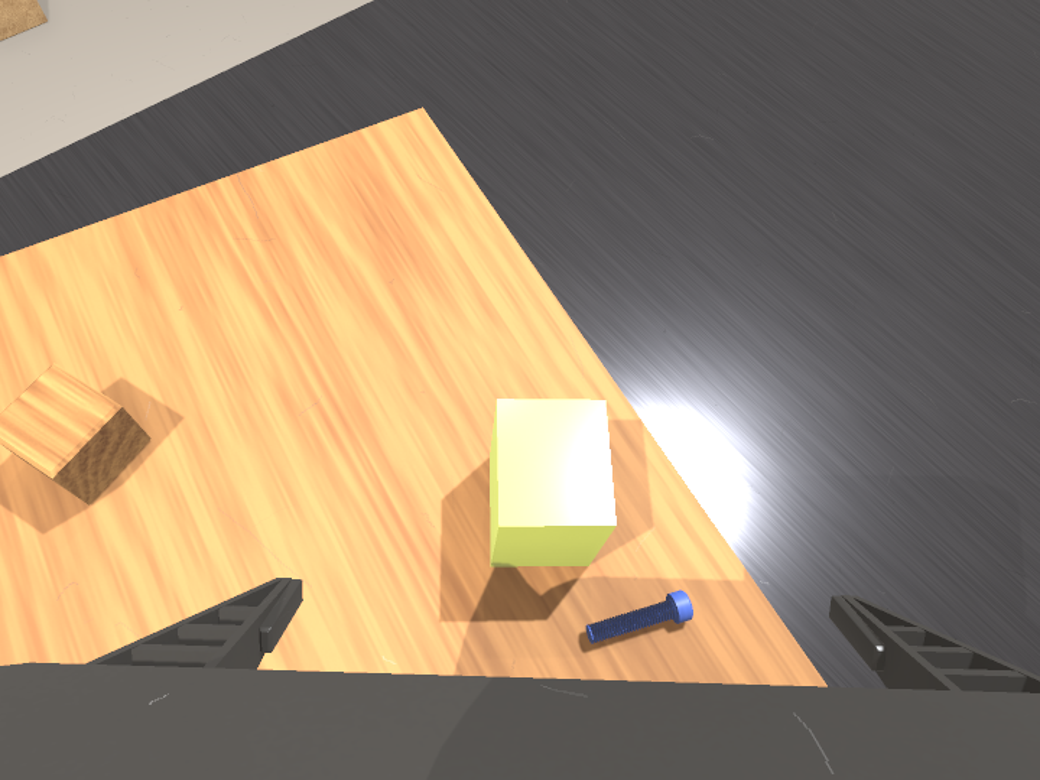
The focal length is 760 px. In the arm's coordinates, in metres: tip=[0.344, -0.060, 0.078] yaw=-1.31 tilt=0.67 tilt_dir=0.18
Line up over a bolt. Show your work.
Bolt: pixel (643, 617)
Going straight down, the gripper lands at: (519, 666)
Offset right in the picture ≈ 0.037 m
Offset up in the picture ≈ 0.015 m
Picture right, in the arm's axes = (cos(yaw), sin(yaw)) = (cos(-1.31), sin(-1.31)) = (0.258, -0.966)
Picture up, in the arm's axes = (-sin(yaw), cos(yaw)) = (0.966, 0.258)
Move = offset right * picture right + offset up * picture up = 0.037 * (0.258, -0.966) + 0.015 * (0.966, 0.258) = (0.024, -0.032) m
New position = tip + move = (0.344, -0.060) + (0.024, -0.032) = (0.368, -0.092) m
Length of the move = sqrt(0.024^2 + (-0.032)^2) = 0.040 m
Lined up before moving (within 0.02 m)? 0.040 >= 0.02, so no
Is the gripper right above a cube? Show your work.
Cube: pixel (71, 432)
Going straight down, the gripper lands at: (519, 666)
Offset right in the picture ≈ -0.134 m
Offset up in the picture ≈ 0.056 m
Picture right, in the arm's axes = (cos(yaw), sin(yaw)) = (cos(-1.31), sin(-1.31)) = (0.258, -0.966)
Picture up, in the arm's axes = (-sin(yaw), cos(yaw)) = (0.966, 0.258)
Move = offset right * picture right + offset up * picture up = -0.134 * (0.258, -0.966) + 0.056 * (0.966, 0.258) = (0.020, 0.144) m
New position = tip + move = (0.344, -0.060) + (0.020, 0.144) = (0.364, 0.084) m
Length of the move = sqrt(0.020^2 + 0.144^2) = 0.145 m
Lined up (within 0.02 m)? 0.145 >= 0.02, so no
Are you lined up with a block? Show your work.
Block: pixel (549, 483)
Going straight down, the gripper lands at: (519, 666)
Offset right in the picture ≈ 0.003 m
Offset up in the picture ≈ 0.043 m
Picture right, in the arm's axes = (cos(yaw), sin(yaw)) = (cos(-1.31), sin(-1.31)) = (0.258, -0.966)
Picture up, in the arm's axes = (-sin(yaw), cos(yaw)) = (0.966, 0.258)
Move = offset right * picture right + offset up * picture up = 0.003 * (0.258, -0.966) + 0.043 * (0.966, 0.258) = (0.042, 0.008) m
New position = tip + move = (0.344, -0.060) + (0.042, 0.008) = (0.386, -0.052) m
Length of the move = sqrt(0.042^2 + 0.008^2) = 0.043 m
Lined up (within 0.02 m)? 0.043 >= 0.02, so no
